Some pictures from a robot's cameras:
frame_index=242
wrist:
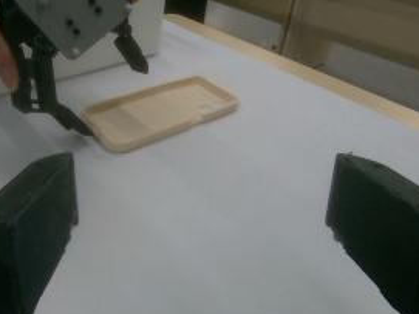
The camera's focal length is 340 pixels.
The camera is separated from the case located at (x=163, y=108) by 37.9 cm.
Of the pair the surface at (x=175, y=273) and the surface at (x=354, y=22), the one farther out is the surface at (x=354, y=22).
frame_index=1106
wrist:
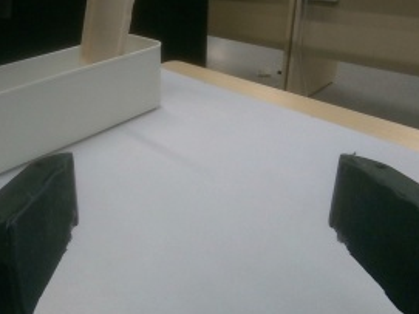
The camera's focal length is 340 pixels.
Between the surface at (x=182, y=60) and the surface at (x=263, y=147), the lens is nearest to the surface at (x=263, y=147).
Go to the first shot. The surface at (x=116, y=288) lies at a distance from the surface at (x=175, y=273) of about 3.9 cm.
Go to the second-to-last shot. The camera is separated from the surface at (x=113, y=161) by 29.9 cm.
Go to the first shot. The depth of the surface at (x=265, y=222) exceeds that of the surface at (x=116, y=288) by 6.3 cm.
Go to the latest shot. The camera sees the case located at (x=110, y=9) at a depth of 42.3 cm.
